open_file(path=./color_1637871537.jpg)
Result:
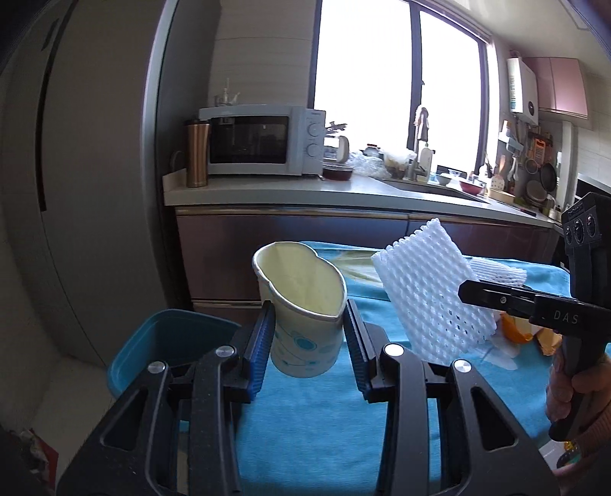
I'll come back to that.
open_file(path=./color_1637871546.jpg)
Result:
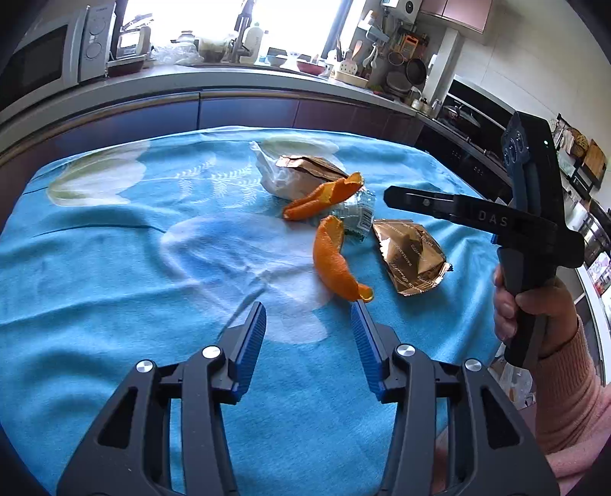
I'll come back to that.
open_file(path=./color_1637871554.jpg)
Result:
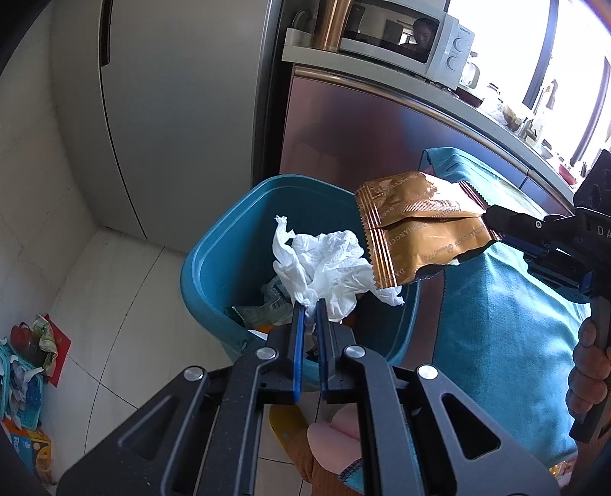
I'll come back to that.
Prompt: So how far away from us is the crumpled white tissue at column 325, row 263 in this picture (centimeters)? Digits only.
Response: 13.5

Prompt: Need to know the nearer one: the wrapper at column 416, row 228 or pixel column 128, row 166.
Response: wrapper at column 416, row 228

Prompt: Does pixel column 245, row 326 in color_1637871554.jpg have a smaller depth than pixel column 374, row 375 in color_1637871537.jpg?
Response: No.

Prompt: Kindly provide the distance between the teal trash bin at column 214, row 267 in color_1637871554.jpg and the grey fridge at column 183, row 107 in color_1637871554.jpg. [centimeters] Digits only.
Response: 46.3

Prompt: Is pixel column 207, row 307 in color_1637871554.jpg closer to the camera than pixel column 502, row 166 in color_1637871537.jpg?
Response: Yes.

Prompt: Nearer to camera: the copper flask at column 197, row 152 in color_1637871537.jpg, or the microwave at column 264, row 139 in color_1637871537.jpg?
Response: copper flask

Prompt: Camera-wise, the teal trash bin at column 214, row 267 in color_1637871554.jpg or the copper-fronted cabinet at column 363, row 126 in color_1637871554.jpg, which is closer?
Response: teal trash bin

